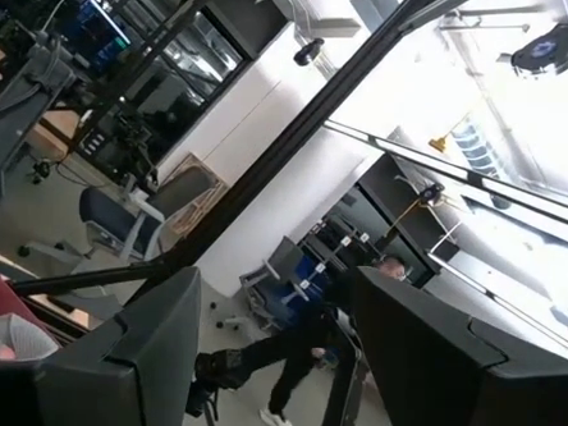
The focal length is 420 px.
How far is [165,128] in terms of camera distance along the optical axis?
4.523 m

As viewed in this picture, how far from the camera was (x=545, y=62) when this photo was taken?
233.1cm

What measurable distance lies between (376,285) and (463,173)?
311.9cm

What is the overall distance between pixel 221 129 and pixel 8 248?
2689 millimetres

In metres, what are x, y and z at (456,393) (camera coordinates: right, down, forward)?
(0.027, 0.028, 0.067)

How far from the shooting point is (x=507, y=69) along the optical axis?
2930 millimetres

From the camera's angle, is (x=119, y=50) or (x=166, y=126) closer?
(x=119, y=50)

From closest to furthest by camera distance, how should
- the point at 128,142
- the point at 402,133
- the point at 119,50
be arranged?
the point at 128,142 → the point at 119,50 → the point at 402,133

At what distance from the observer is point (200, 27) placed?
14.903 ft

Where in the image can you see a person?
(298, 357)

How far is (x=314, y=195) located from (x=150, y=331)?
14.721ft

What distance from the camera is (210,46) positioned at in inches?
180.48

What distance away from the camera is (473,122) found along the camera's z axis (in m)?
3.409

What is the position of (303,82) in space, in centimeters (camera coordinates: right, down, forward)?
(20.7, -144.7, 464.2)

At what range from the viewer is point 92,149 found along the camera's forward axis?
2.148m

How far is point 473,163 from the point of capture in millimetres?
3511

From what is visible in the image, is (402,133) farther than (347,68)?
Yes

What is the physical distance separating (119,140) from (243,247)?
2508 millimetres
